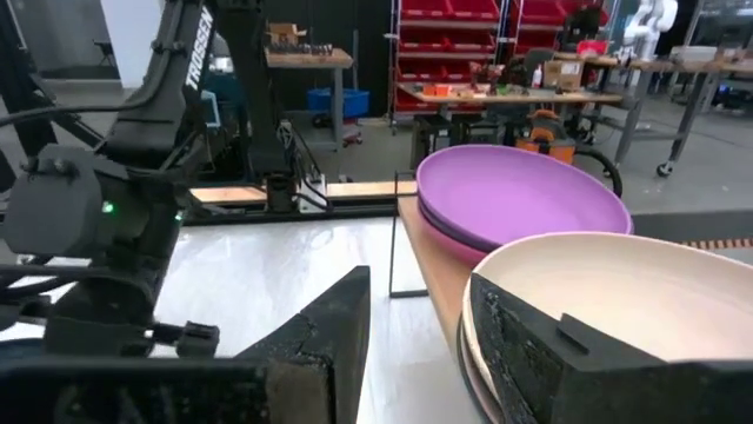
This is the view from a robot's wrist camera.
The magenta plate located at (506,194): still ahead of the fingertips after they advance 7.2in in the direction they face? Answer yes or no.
yes
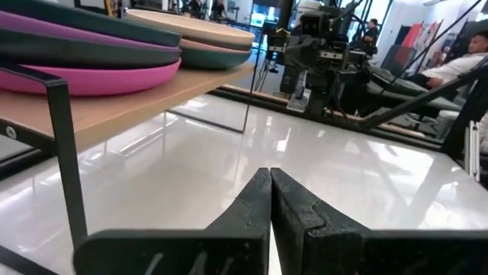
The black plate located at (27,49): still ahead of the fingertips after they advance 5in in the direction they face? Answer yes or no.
no
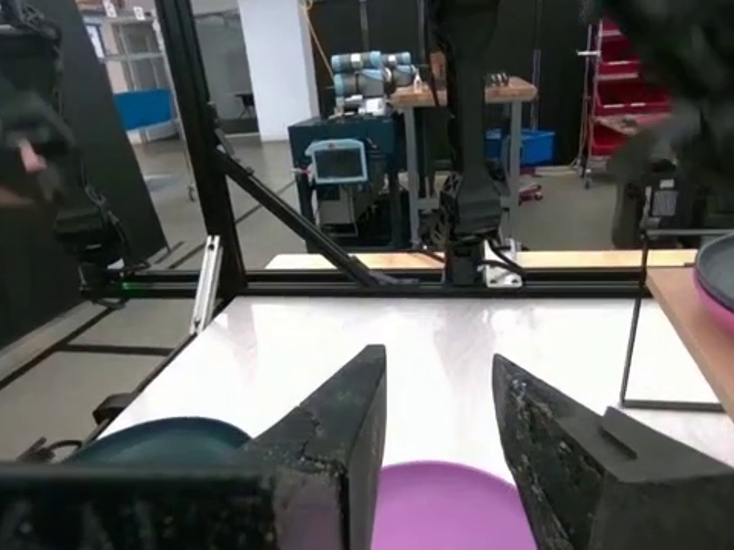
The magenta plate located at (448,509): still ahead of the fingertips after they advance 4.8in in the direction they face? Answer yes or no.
yes
